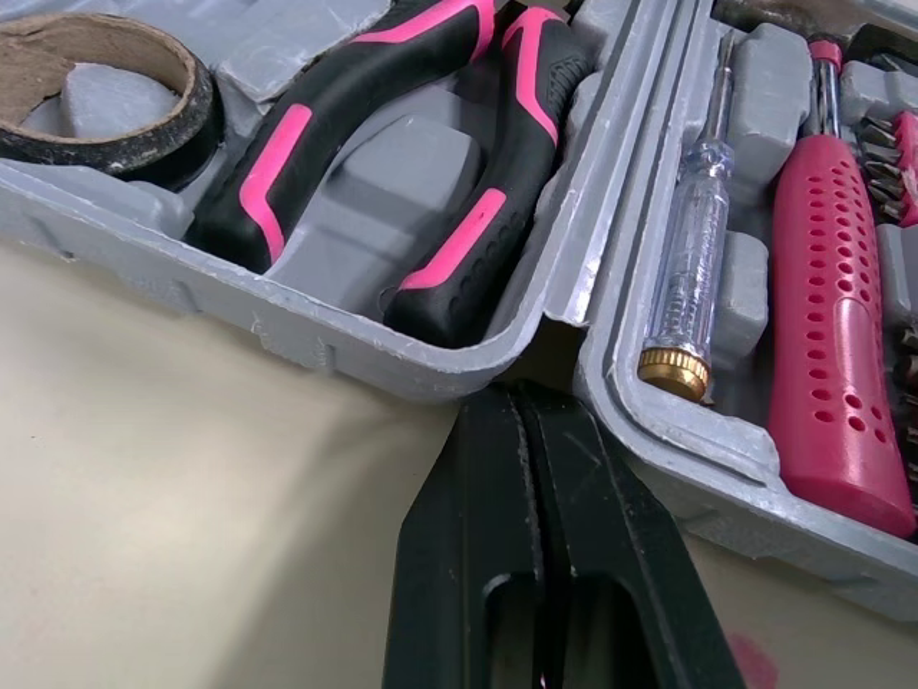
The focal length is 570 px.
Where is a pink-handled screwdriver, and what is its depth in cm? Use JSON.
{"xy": [841, 329], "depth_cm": 9.9}
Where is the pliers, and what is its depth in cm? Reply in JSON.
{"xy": [495, 172], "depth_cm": 10.2}
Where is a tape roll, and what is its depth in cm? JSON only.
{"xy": [85, 49], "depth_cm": 10.3}
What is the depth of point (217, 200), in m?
0.091
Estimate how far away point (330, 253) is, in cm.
10.2
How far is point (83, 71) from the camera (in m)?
0.102
